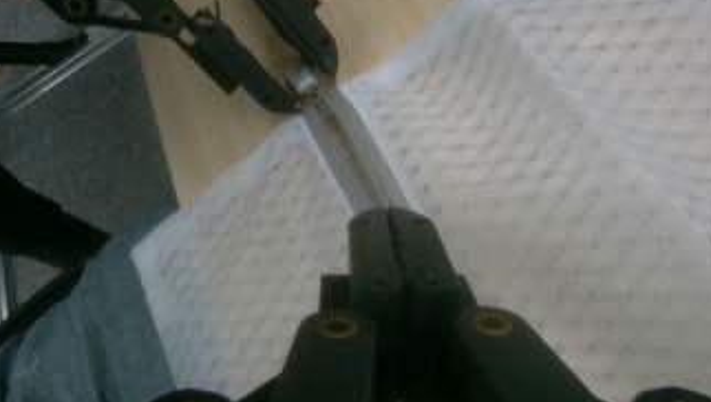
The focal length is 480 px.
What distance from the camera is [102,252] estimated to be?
24.7 centimetres

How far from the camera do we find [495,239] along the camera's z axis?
0.14 metres

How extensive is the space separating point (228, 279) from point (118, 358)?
0.325ft

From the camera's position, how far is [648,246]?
12.6cm

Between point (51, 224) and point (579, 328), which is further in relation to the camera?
point (51, 224)

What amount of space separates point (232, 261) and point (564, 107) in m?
0.12

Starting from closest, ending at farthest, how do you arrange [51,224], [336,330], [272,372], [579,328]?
[336,330] < [579,328] < [272,372] < [51,224]

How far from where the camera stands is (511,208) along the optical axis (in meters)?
0.14

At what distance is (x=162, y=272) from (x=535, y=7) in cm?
15.5

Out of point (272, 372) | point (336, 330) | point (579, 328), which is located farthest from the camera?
point (272, 372)

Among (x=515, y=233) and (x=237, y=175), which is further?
(x=237, y=175)

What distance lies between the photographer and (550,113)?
143 mm

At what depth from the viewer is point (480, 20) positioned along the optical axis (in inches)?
6.21

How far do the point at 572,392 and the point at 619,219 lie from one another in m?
0.09

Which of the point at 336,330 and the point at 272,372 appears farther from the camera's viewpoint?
the point at 272,372

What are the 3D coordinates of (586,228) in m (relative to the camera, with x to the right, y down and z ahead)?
(0.063, 0.008, 0.132)

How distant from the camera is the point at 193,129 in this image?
0.613ft

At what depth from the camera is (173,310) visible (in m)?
0.17

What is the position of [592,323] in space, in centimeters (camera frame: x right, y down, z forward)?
(6.3, 3.2, 12.7)

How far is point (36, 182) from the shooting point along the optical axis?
44.33 inches

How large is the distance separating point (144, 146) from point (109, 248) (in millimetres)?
878

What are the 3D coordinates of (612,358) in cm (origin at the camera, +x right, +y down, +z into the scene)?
(6.6, 4.1, 12.4)

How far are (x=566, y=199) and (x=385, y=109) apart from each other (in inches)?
2.45
